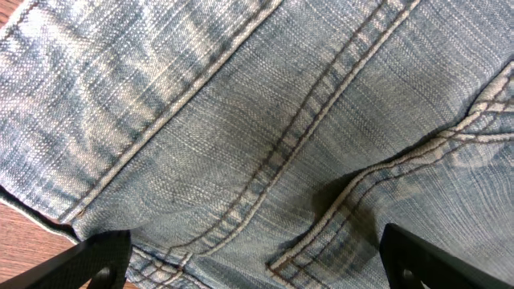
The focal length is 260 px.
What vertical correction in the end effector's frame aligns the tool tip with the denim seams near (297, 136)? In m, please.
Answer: The up/down offset of the denim seams near (297, 136) from the tool axis, in the tool frame, is 0.035 m up.
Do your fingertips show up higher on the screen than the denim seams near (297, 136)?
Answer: No.
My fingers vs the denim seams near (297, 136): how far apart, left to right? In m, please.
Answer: The lateral shift required before the jaws line up with the denim seams near (297, 136) is 0.014 m right.
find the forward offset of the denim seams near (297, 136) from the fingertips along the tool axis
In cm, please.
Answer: Ignoring sideways offset, the denim seams near (297, 136) is ahead of the fingertips along the approach axis by 1.2 cm.
